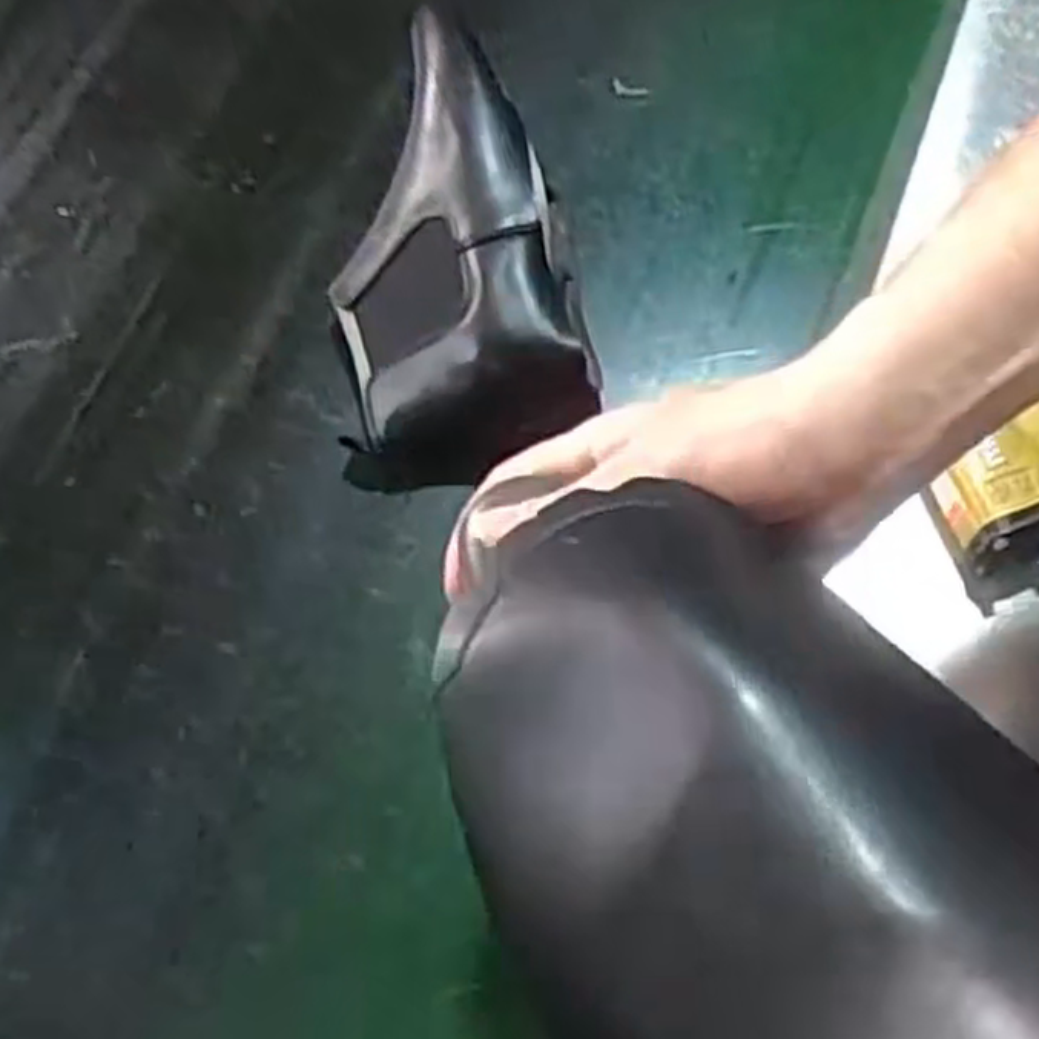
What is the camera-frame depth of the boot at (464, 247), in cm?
66.6
